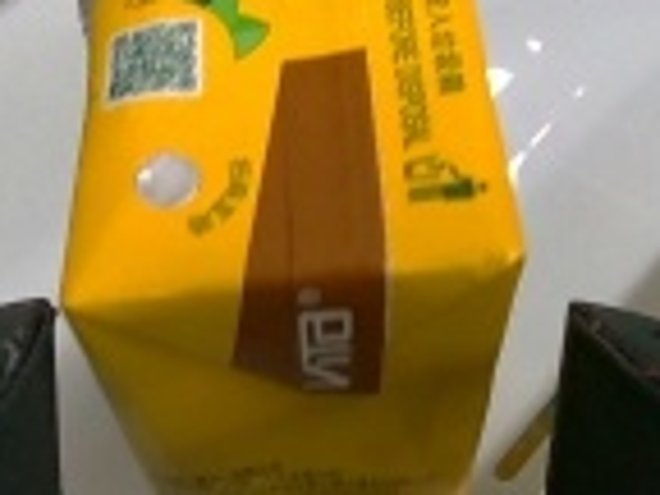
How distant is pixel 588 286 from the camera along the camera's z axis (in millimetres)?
260

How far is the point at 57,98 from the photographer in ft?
0.996

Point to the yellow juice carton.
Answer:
(295,203)

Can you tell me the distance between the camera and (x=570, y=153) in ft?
0.927

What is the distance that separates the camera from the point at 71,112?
302 mm
